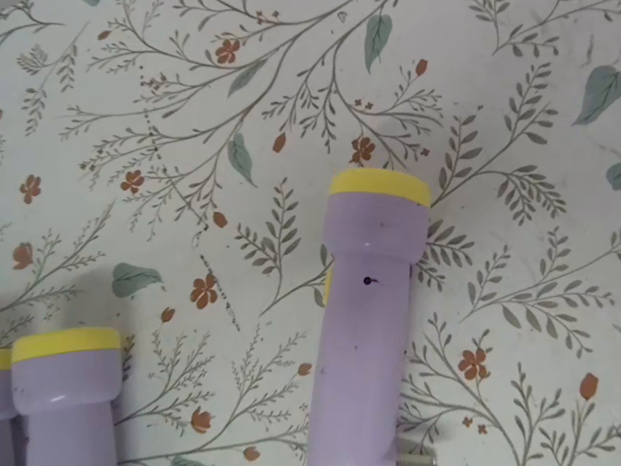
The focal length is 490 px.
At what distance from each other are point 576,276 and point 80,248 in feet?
0.893

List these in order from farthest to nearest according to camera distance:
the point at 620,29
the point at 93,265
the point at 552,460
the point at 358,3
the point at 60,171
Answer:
1. the point at 60,171
2. the point at 93,265
3. the point at 358,3
4. the point at 620,29
5. the point at 552,460

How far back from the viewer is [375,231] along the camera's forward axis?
7.81 inches

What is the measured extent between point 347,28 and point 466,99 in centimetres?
8.1

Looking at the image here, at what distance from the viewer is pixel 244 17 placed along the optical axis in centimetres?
30.8

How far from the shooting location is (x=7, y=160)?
0.350 m

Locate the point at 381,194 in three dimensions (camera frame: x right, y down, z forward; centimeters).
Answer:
(3.0, -1.5, 19.8)

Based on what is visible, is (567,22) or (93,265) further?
(93,265)

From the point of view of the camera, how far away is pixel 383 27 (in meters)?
0.270

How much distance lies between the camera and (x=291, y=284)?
253 mm

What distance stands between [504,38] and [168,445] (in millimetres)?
257

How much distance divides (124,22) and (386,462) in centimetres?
30.2

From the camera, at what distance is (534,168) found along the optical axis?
22.0 centimetres

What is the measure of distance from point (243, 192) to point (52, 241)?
12.7cm

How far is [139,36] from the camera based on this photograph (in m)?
0.335

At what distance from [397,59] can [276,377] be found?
0.547ft

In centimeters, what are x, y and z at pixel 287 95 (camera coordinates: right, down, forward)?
(-1.1, -7.1, 28.2)

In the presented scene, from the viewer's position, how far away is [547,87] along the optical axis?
0.745 feet

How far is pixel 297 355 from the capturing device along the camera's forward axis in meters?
0.242

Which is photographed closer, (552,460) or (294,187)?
(552,460)

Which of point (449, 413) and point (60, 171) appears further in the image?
point (60, 171)

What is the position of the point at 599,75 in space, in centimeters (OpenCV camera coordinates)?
(13.9, -7.0, 21.9)

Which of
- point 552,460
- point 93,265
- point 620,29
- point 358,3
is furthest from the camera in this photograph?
point 93,265
